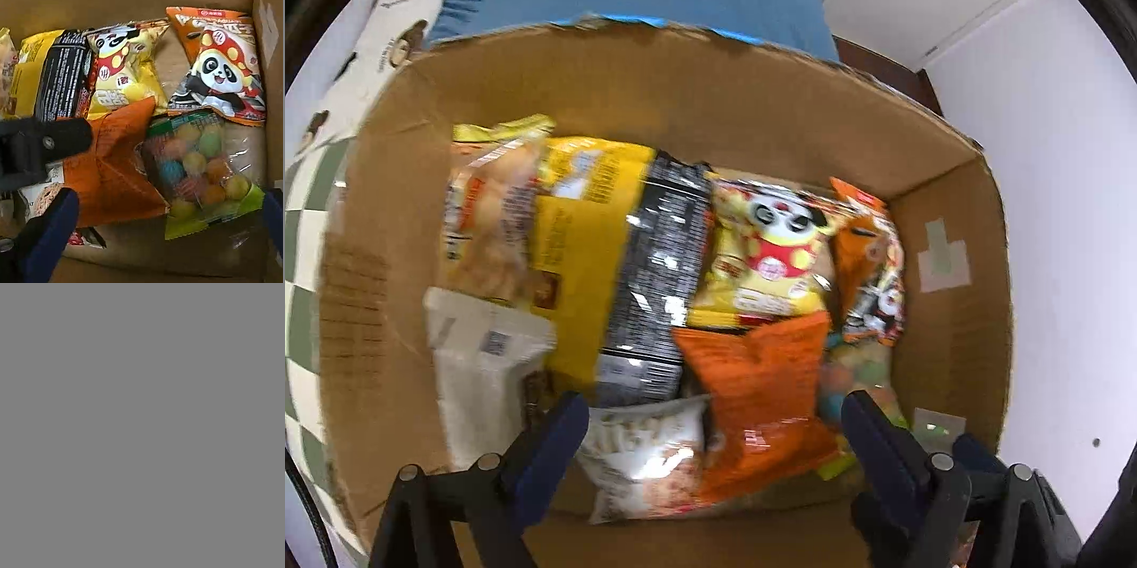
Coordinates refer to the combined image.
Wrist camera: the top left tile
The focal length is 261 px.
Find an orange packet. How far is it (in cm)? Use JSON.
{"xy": [122, 172], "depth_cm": 16.2}
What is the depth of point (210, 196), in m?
0.170
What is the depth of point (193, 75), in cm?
18.3
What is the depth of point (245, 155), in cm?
19.6
